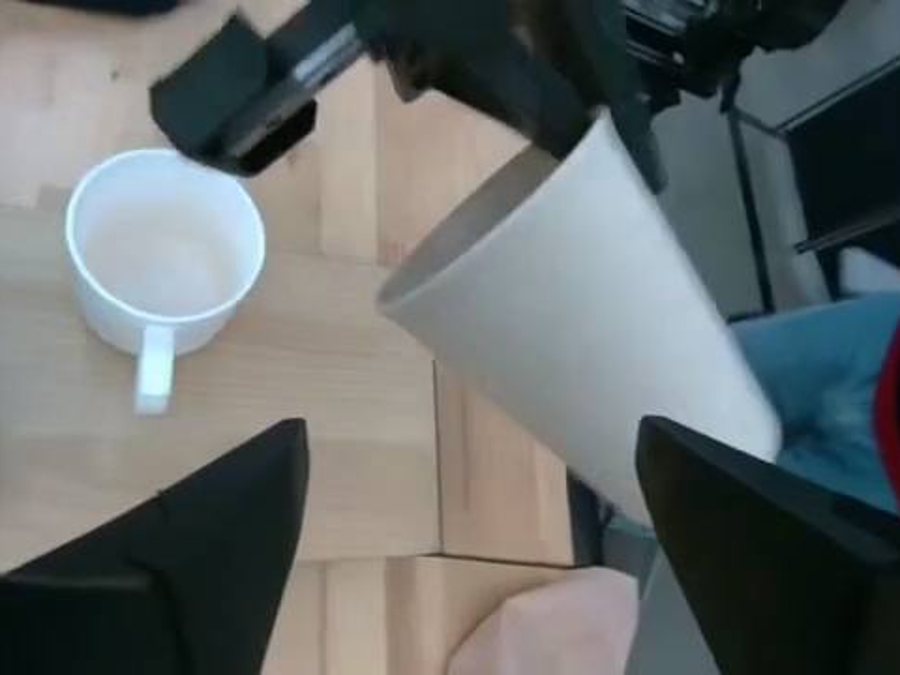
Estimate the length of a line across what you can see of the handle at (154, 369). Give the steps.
Actual size: about 4.0 cm
Edges: (151, 412), (159, 326)
Apparent size = sqrt((159 - 151)^2 + (412 - 326)^2) = 86 px
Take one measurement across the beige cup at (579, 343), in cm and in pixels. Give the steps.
Actual size: about 6.6 cm
Edges: (490, 395), (697, 277)
Apparent size = sqrt((697 - 490)^2 + (395 - 277)^2) = 238 px
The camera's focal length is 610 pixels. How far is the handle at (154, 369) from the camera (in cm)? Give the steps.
Depth = focal length * actual size / apparent size = 610 * 4.0 / 86 = 28.4 cm
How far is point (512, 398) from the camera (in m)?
0.165
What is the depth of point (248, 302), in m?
0.384
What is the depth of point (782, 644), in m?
0.071
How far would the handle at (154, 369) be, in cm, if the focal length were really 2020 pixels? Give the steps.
Depth = focal length * actual size / apparent size = 2020 * 4.0 / 86 = 94.0 cm
